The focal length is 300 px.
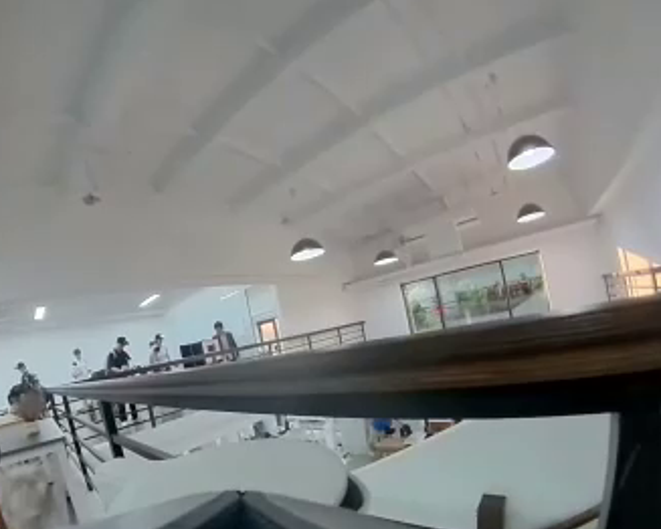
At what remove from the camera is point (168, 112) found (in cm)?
303.8

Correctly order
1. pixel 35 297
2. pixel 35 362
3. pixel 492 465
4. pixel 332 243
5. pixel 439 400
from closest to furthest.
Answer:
pixel 439 400 → pixel 492 465 → pixel 35 297 → pixel 35 362 → pixel 332 243

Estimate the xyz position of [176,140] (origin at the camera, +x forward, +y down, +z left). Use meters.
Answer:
(3.473, -1.627, 1.781)

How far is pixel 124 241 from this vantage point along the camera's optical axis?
12.260ft

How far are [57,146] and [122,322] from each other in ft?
9.856

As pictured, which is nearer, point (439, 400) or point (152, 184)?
point (439, 400)

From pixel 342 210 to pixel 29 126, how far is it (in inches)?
200.06

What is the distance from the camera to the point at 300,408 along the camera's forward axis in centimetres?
34.5

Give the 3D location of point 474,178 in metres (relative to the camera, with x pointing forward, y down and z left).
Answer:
(5.903, -1.660, -2.700)

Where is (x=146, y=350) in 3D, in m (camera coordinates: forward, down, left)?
(4.357, 1.355, 3.075)

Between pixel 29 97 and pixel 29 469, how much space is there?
155.46 inches

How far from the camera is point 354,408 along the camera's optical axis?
0.303 m

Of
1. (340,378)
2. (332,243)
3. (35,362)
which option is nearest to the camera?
(340,378)

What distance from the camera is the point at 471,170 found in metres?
5.641

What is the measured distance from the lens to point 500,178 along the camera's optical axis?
579.1 cm

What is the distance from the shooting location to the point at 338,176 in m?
5.256

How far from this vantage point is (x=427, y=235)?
613.1cm

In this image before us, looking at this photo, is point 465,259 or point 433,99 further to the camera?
point 465,259

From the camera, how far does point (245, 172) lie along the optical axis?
14.999 feet

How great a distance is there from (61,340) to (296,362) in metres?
5.481

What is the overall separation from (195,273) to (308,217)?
8.042 feet

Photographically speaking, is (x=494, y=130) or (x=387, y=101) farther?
(x=494, y=130)

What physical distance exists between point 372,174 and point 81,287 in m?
4.868
